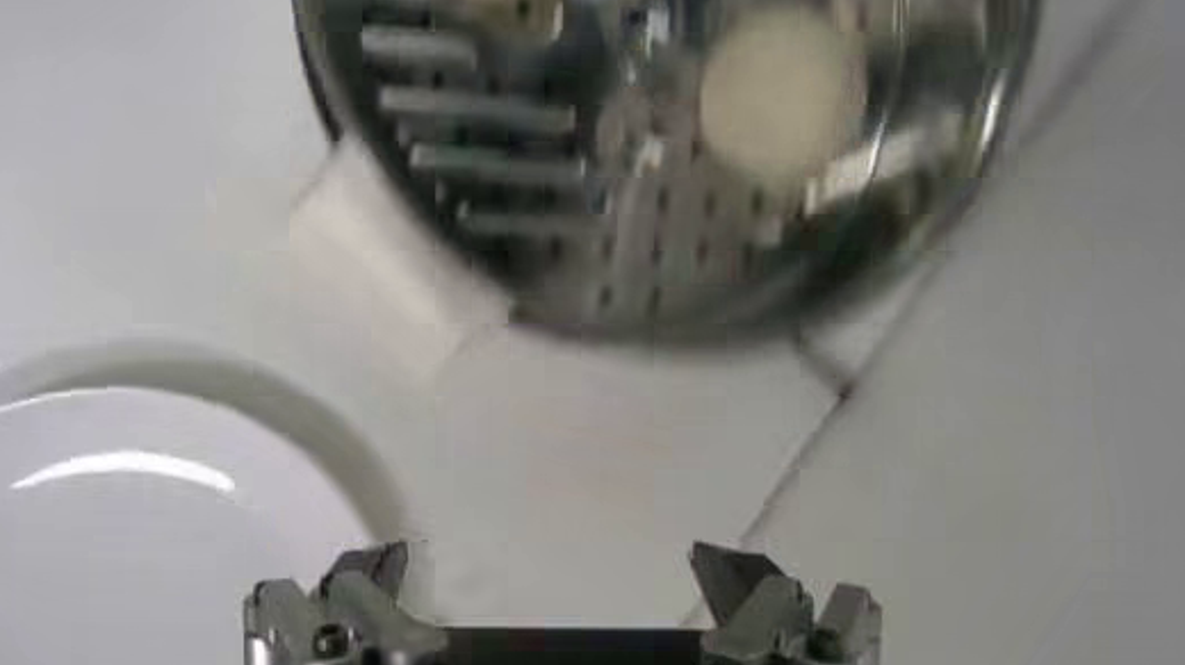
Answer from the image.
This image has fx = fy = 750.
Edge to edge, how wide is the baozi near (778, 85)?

7.2 cm.

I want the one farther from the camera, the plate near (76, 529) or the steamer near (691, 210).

The plate.

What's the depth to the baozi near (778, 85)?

31.3 cm.

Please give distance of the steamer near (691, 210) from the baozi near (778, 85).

6.5 cm.

